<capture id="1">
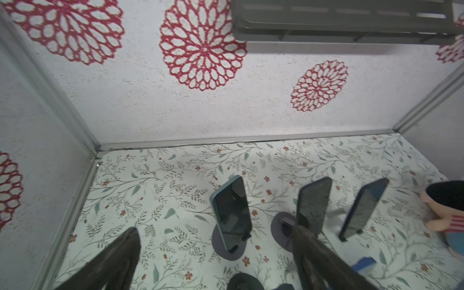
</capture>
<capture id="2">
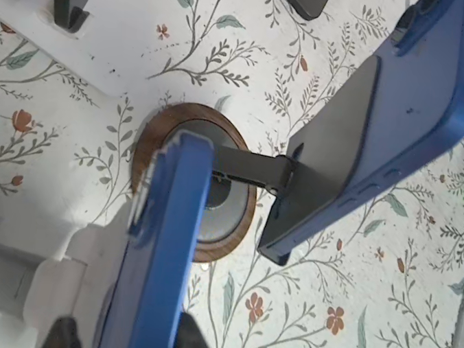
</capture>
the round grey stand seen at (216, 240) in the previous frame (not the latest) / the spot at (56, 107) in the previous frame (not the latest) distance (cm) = 51.5
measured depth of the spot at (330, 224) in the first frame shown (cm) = 41.1
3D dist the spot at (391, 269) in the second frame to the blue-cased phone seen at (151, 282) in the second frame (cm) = 37.0
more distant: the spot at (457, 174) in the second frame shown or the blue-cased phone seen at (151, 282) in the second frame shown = spot at (457, 174) in the second frame shown
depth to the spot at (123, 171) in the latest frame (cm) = 27.6
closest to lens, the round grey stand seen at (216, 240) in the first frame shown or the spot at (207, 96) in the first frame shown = round grey stand seen at (216, 240) in the first frame shown
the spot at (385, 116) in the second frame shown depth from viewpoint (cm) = 17.6
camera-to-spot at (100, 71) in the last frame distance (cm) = 26.3
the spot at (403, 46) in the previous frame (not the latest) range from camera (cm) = 44.1
